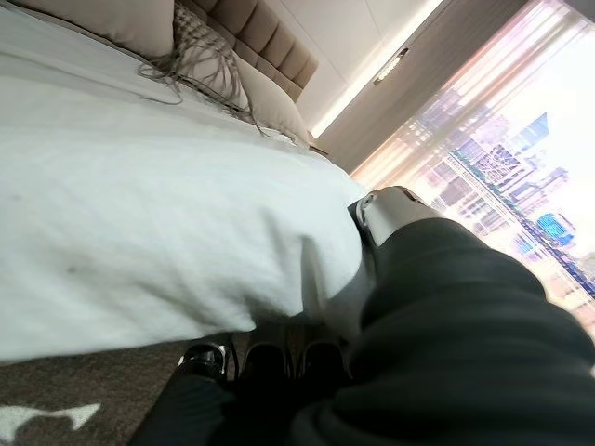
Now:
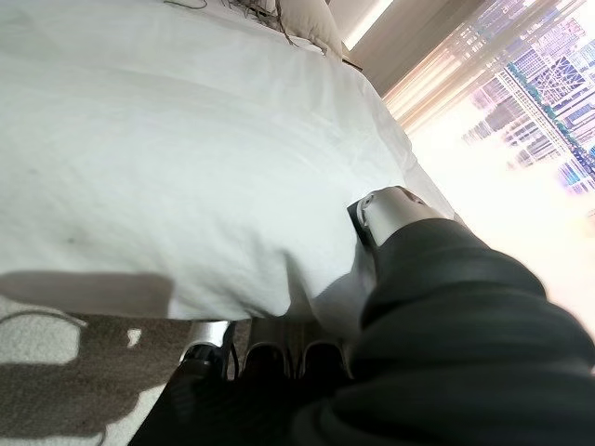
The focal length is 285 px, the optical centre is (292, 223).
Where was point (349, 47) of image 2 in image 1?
[315, 136]
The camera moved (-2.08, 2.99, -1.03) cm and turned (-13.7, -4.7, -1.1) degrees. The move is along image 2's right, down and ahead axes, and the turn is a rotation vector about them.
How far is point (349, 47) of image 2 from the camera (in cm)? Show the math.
In image 1: (315, 136)
Lens distortion: small
With the camera's turn undone = (315, 136) rotated by (13.7, 4.7, 1.1) degrees = (345, 53)
Shift in y = 53 - 47 = 6 px, too small to triangulate
Depth ≈ 287.0 cm
